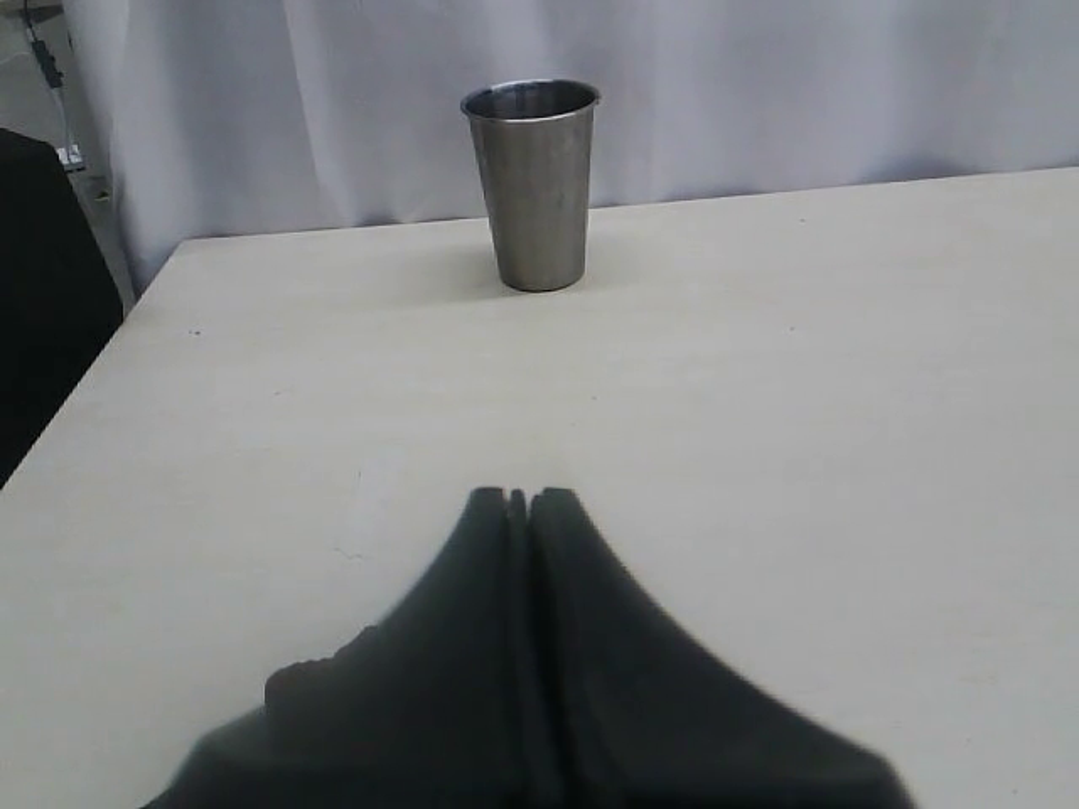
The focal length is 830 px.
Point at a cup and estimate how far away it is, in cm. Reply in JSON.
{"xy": [535, 181], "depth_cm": 52.4}
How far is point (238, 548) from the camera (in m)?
0.385
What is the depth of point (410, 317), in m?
0.560
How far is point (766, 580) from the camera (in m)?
0.343
